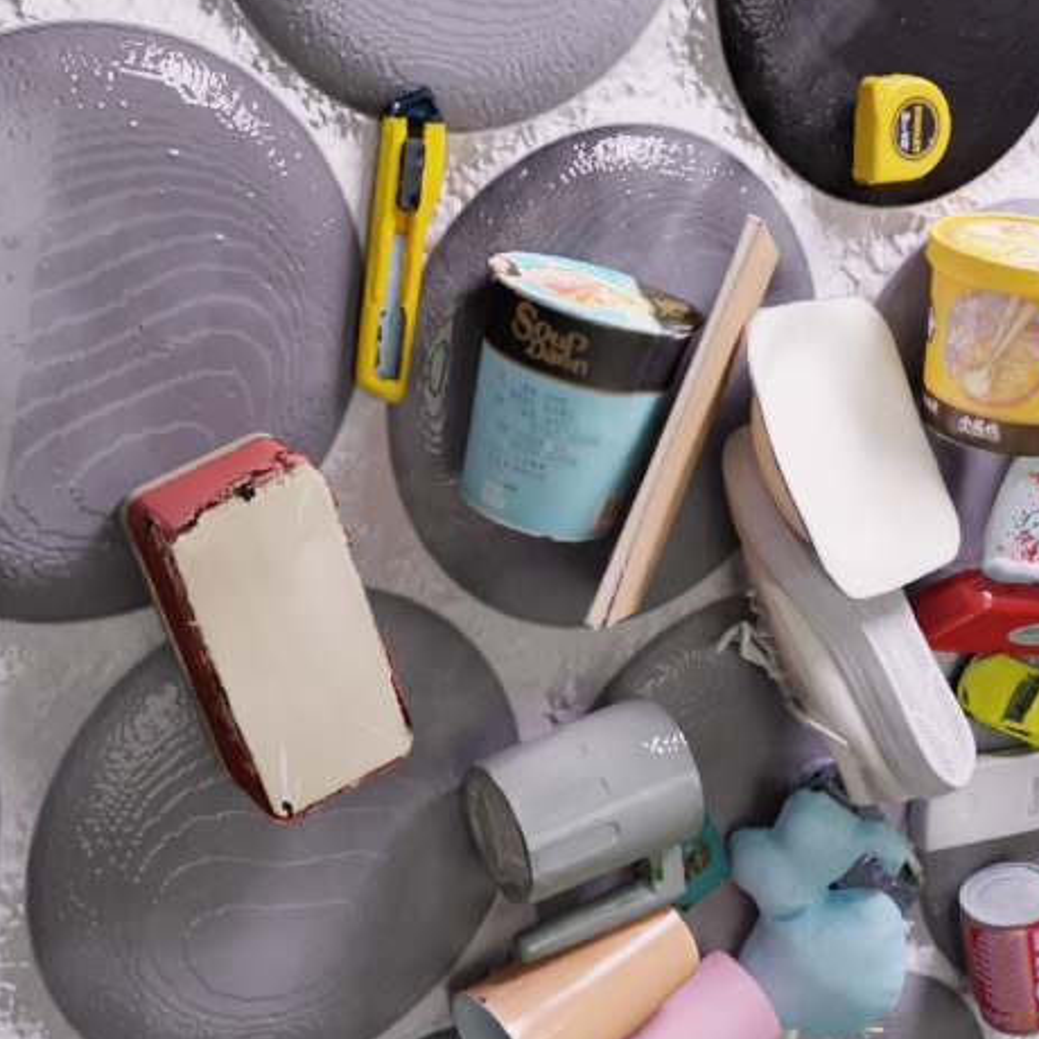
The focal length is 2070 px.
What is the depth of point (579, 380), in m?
0.96
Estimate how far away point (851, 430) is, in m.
1.11
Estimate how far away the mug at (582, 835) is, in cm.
110.0
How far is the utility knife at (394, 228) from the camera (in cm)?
99.2
